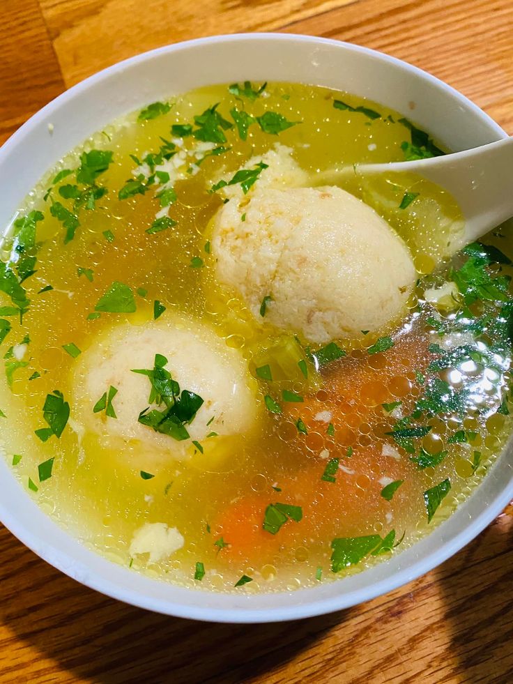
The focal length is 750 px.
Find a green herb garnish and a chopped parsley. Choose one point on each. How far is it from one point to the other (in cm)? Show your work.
Green herb garnish: pixel (242, 178), depth ≈ 21.9 cm
Chopped parsley: pixel (171, 402), depth ≈ 18.8 cm
Gap in the image plane ≈ 6.5 cm
Depth gap = 21.9 − 18.8 = 3.1 cm
Distance = √(gap in the image plane² + depth gap²) = √(6.5² + 3.1²) = 7.2 cm
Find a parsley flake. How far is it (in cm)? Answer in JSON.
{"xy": [54, 415], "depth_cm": 19.8}
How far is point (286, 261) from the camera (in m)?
0.192
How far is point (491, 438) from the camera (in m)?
0.198
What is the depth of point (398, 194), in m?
0.216
